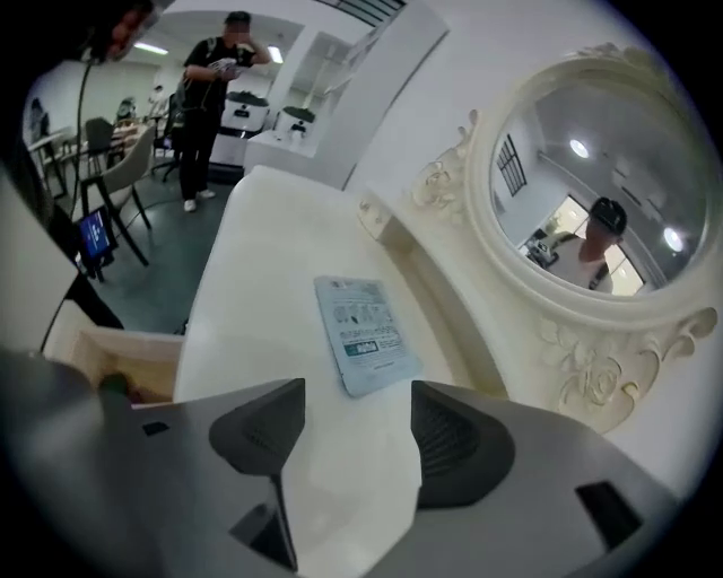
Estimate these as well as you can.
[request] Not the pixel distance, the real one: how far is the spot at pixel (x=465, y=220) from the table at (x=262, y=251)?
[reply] Approx. 0.376 m.
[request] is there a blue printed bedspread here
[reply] No.
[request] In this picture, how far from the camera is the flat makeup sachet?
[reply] Approx. 0.201 m.
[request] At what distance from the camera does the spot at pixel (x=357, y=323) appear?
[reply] Approx. 0.204 m.
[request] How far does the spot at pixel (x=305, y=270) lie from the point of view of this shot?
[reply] Approx. 0.219 m.
